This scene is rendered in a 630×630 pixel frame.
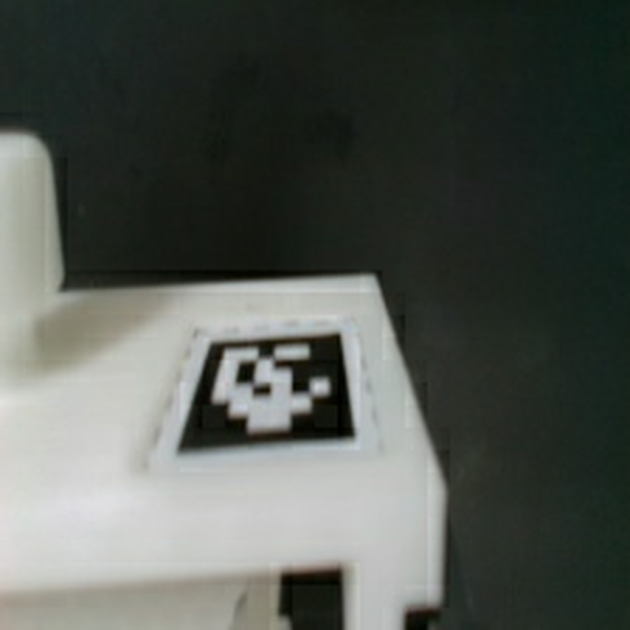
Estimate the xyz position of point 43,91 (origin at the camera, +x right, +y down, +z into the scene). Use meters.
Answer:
(-0.075, -0.033, 0.121)

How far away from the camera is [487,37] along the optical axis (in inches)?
4.87

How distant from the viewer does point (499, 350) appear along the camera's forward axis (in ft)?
0.464

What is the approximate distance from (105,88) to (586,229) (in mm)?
141

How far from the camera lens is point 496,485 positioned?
0.494 feet

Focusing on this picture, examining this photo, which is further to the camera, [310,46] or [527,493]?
[527,493]

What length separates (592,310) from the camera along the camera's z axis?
0.140 metres

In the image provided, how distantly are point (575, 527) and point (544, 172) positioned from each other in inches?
2.88

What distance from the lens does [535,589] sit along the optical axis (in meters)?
0.159

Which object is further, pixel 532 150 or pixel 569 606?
pixel 569 606

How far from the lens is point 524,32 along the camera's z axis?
0.124 meters

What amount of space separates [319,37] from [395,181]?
31 millimetres

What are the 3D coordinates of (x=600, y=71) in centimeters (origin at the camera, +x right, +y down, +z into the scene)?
(8.0, -3.8, 12.7)

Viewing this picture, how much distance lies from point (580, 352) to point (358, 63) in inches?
3.48

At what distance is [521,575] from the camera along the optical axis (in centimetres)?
15.8

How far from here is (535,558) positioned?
157 mm

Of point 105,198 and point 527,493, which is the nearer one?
point 105,198

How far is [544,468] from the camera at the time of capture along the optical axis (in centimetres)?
15.0

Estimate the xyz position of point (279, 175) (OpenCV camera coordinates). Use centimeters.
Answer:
(-1.1, -2.2, 12.8)

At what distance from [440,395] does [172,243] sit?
8.7 centimetres
